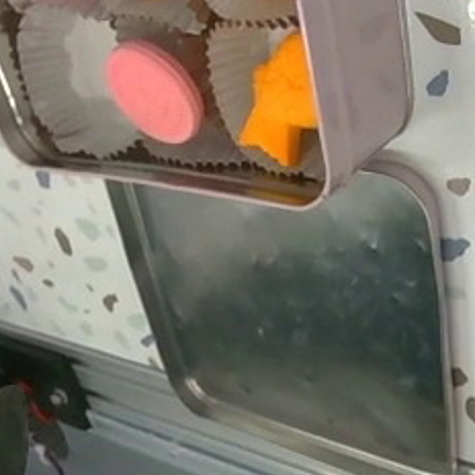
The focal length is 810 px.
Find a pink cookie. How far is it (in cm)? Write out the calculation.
Location: (150, 82)
Edges: (114, 51), (195, 132)
Size in pixels = sqrt((195 - 114)^2 + (132 - 51)^2) = 115 px
True size ≈ 4.3 cm
Distance from the camera = focal length * true size / size in pixels = 810 * 4.3 / 115 = 30.3 cm
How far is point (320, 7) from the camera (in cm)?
24.1
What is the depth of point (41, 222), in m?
0.504
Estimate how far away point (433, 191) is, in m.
0.317
